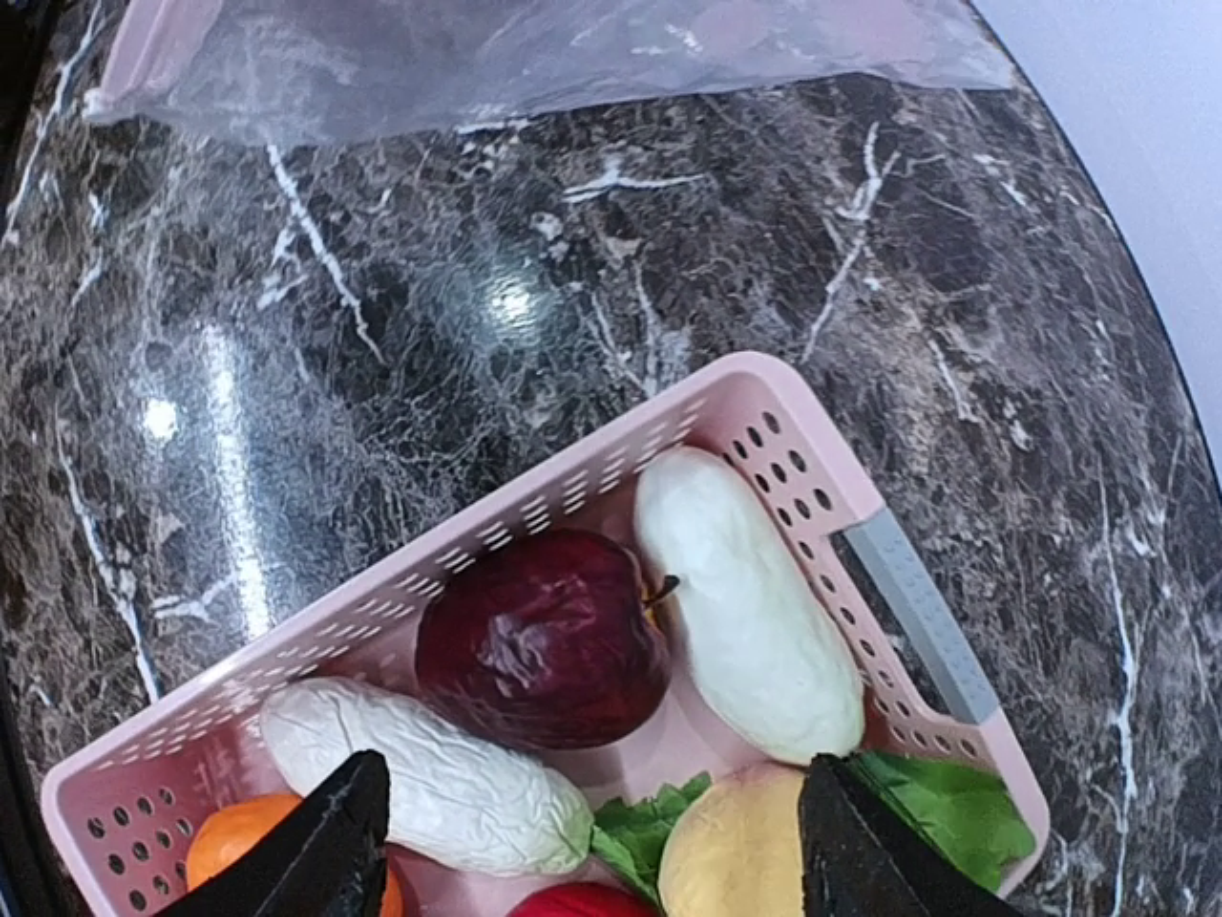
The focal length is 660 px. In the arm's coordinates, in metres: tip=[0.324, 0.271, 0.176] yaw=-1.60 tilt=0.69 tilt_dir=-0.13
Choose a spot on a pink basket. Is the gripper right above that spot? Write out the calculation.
Pink basket: pixel (125, 803)
Spot straight below the gripper: (573, 712)
Offset right in the image ≈ -0.169 m
Offset up in the image ≈ -0.052 m
Image right, in the arm's axes = (cos(yaw), sin(yaw)) = (cos(-1.60), sin(-1.60)) = (-0.029, -1.000)
Image up, in the arm's axes = (-sin(yaw), cos(yaw)) = (1.000, -0.029)
Move = offset right × image right + offset up × image up = -0.169 × (-0.029, -1.000) + (-0.052) × (1.000, -0.029) = (-0.047, 0.171) m
New position = tip + move = (0.324, 0.271) + (-0.047, 0.171) = (0.277, 0.442) m
Length of the move = √((-0.047)² + 0.171²) = 0.177 m
Lined up (within 0.02 m)? 0.177 ≥ 0.02, so no
